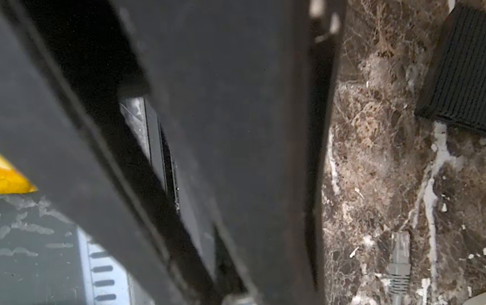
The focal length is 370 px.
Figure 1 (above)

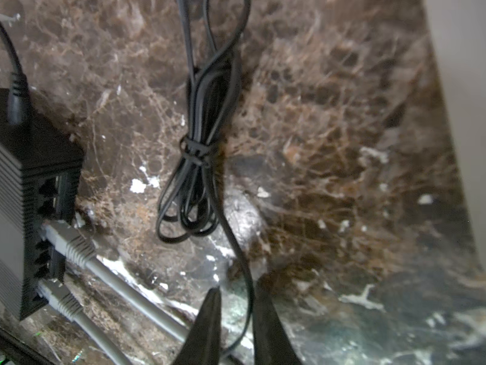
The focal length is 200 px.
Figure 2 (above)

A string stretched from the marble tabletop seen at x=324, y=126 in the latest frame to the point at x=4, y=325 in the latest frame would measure 16.7 inches.
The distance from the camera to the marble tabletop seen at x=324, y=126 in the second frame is 2.7 inches.
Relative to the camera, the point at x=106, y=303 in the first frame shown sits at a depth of 12.0 inches.
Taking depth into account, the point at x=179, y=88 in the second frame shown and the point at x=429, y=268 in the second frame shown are 4.3 inches apart.
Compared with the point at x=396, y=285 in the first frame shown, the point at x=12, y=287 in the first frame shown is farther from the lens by 2.9 inches.
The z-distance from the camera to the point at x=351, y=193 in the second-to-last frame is 10.9 inches.
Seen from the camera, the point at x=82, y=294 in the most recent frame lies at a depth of 6.3 inches.
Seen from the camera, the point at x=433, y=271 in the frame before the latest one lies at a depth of 10.1 inches.
